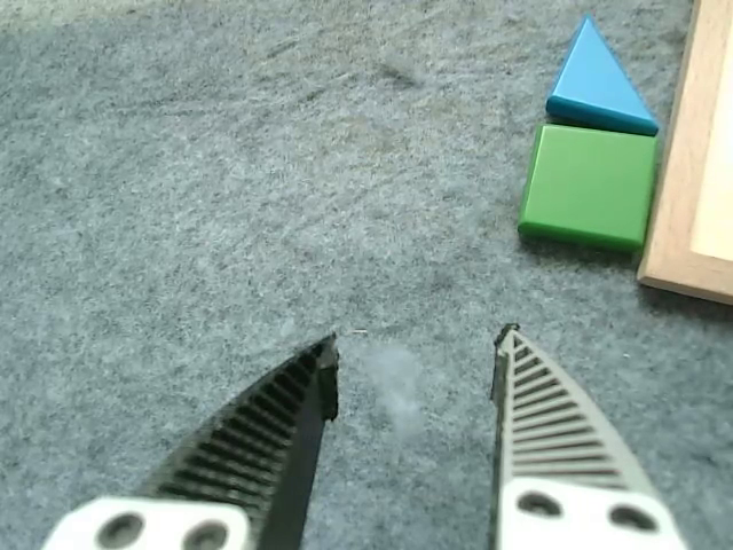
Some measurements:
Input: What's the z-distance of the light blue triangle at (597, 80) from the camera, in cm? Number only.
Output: 16.2
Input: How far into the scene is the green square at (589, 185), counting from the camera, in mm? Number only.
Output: 154
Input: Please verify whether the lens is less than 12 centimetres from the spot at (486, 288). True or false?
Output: False.
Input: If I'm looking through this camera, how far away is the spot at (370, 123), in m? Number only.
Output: 0.186
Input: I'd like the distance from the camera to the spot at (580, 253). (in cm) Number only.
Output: 15.9
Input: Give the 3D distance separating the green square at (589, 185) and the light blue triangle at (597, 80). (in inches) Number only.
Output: 1.4
